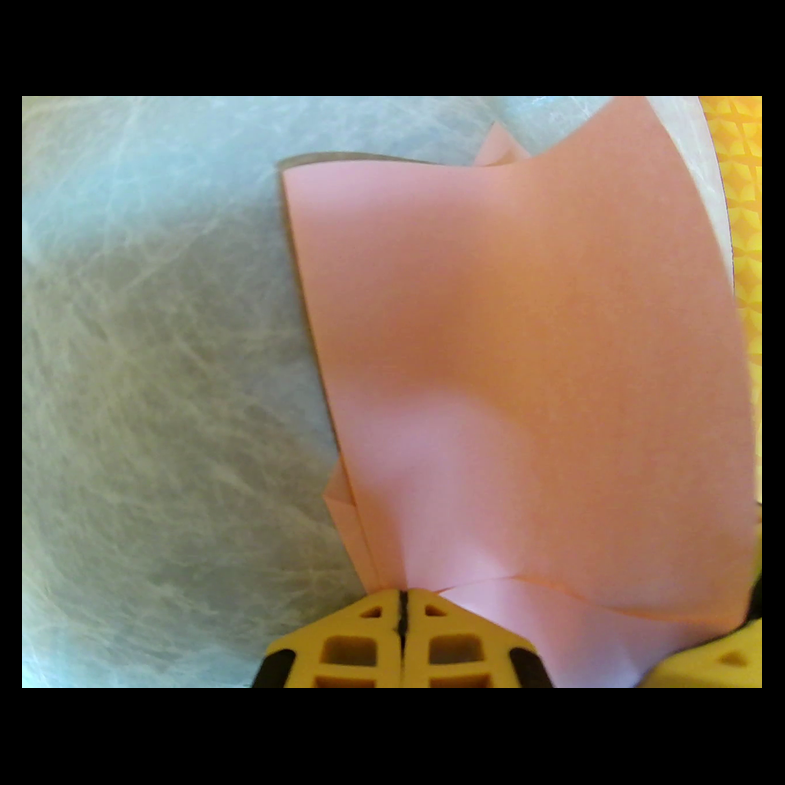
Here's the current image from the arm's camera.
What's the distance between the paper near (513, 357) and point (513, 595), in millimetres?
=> 70 mm.
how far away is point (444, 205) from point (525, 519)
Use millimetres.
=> 78 mm.
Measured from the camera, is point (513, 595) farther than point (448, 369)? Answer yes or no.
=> Yes.
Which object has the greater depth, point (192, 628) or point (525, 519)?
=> Point (525, 519).
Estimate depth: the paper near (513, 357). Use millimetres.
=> 83 mm.
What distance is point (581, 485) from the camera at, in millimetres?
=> 95 mm.
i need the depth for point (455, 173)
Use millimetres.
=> 71 mm.
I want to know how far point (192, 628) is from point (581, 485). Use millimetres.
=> 103 mm.
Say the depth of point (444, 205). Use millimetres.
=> 70 mm.
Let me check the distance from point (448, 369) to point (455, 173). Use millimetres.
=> 43 mm.
